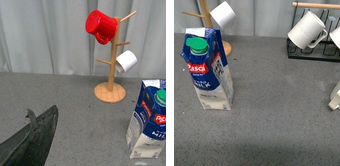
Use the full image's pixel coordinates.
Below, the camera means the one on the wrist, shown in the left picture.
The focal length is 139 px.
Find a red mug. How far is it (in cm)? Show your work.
Position in the image: (101, 25)
Edge pixels: (86, 20), (115, 34)
Size in the image = √((115 - 86)² + (34 - 20)²) = 32 px
Real size ≈ 9.4 cm
Depth = focal length · real size / size in the image = 139 · 9.4 / 32 = 40.8 cm
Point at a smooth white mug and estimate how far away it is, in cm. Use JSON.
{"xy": [127, 61], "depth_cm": 49.6}
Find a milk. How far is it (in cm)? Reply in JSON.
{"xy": [152, 124], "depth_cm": 26.6}
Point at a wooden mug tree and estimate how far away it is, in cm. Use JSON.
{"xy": [110, 69], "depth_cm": 51.4}
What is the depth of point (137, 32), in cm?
57.2
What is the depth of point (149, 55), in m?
0.645
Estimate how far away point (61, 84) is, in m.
0.616
